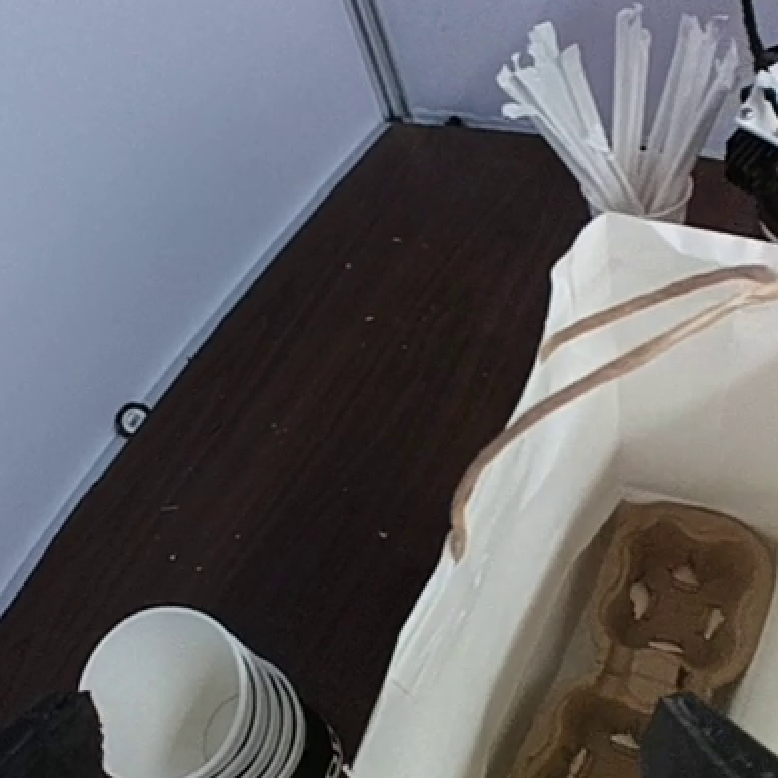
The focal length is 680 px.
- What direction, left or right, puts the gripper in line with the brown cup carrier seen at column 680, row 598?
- right
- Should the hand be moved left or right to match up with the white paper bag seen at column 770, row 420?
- right
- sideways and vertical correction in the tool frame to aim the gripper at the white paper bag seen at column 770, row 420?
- 18.7 cm right; 4.1 cm down
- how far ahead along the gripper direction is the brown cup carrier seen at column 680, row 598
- 23.8 cm
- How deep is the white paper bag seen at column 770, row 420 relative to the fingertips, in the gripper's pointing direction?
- 18.7 cm
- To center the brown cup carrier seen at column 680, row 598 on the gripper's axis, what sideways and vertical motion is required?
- 19.9 cm right; 19.7 cm down
